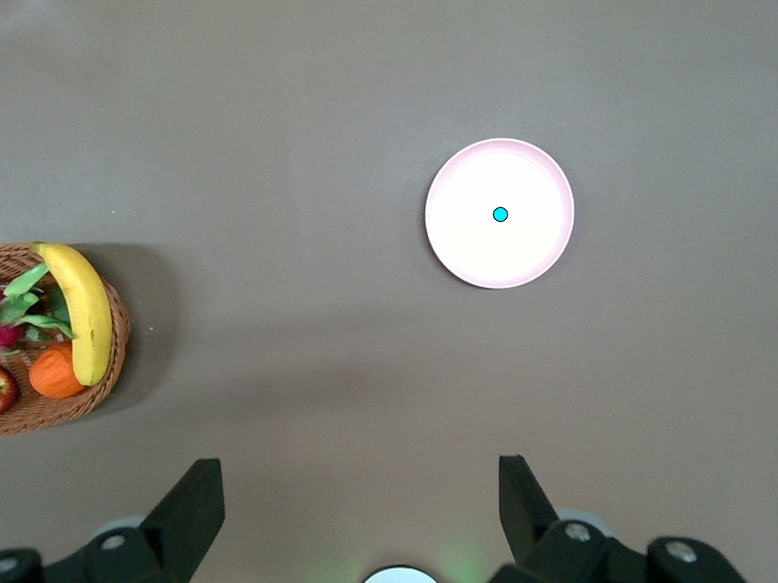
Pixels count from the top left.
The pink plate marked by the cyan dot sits 63.7 centimeters from the camera.
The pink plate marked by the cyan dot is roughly 19.9 centimeters across.
